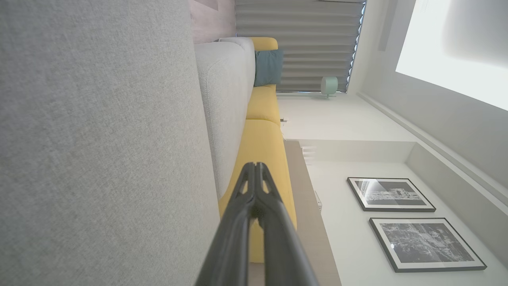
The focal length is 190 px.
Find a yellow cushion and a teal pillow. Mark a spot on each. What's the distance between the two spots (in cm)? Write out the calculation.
Yellow cushion: at (262, 144), depth ≈ 136.8 cm
Teal pillow: at (268, 58), depth ≈ 261.8 cm
Gap in the image plane ≈ 122.2 cm
Depth gap = 261.8 − 136.8 = 125.0 cm
Distance = √(gap in the image plane² + depth gap²) = √(122.2² + 125.0²) = 174.8 cm
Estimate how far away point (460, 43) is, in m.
1.72
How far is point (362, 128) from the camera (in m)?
2.37
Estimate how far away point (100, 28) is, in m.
0.14
